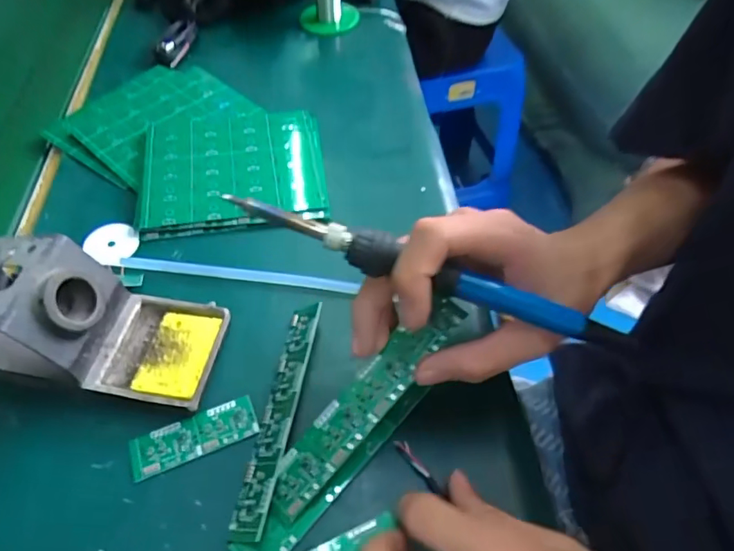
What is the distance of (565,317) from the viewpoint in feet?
0.83

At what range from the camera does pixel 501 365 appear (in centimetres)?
26.1

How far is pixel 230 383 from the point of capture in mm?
316

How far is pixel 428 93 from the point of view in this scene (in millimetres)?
1074

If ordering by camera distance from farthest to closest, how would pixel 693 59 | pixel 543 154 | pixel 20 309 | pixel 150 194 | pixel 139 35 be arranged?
pixel 543 154
pixel 139 35
pixel 150 194
pixel 693 59
pixel 20 309

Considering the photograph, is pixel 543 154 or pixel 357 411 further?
pixel 543 154

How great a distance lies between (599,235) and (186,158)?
318mm

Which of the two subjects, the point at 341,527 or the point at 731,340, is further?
the point at 731,340

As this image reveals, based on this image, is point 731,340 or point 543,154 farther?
point 543,154

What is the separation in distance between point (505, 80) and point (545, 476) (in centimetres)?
95.5

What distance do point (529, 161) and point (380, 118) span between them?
121.2 cm

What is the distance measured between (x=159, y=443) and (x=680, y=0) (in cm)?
163.0

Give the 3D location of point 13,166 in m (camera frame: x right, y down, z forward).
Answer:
(-0.590, -0.182, 0.818)

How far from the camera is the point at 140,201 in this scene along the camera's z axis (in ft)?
1.32

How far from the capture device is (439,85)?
1.08 m

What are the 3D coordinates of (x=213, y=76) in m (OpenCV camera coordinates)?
(-0.154, -0.198, 0.502)

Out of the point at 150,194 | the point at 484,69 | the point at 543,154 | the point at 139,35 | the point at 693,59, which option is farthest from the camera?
the point at 543,154

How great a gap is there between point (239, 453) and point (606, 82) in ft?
4.63

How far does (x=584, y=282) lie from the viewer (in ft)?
0.92

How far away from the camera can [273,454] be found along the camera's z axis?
0.912ft

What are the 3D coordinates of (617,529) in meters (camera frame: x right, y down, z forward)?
(0.186, 0.190, 0.398)

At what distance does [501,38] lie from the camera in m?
1.13

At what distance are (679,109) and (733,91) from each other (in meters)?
0.04
